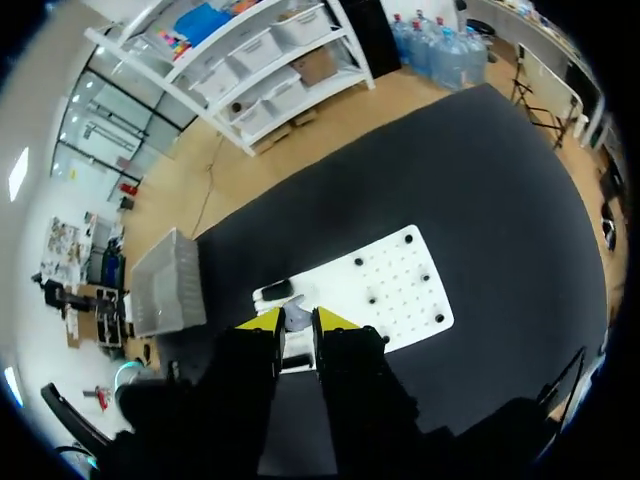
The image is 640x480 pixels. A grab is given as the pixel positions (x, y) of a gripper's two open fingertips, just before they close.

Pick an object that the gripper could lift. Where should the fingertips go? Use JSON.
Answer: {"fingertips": [[176, 319], [181, 341]]}

